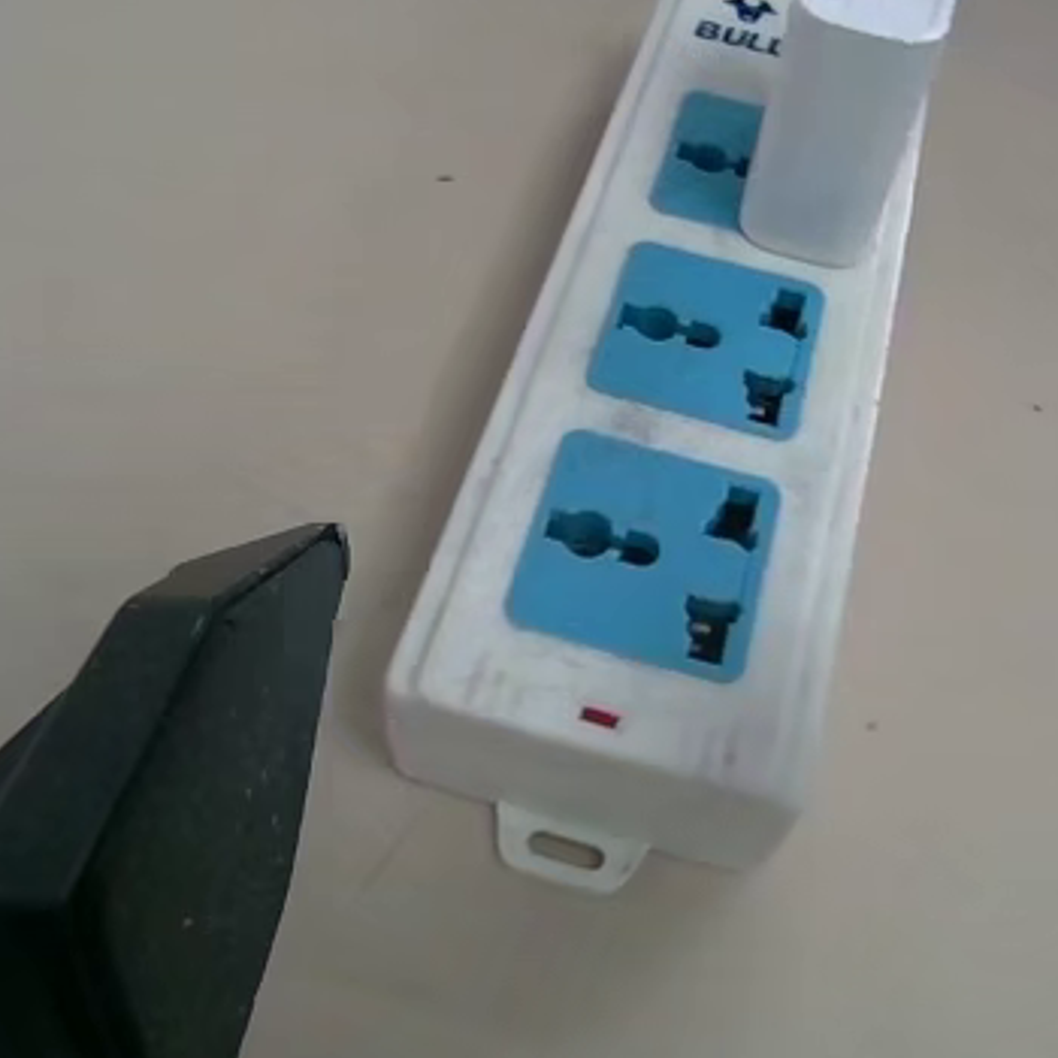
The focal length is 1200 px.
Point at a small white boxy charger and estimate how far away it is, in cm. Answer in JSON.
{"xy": [869, 22], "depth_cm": 16.2}
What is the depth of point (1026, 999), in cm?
16.9
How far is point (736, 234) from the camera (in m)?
0.198
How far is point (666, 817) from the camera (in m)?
0.162
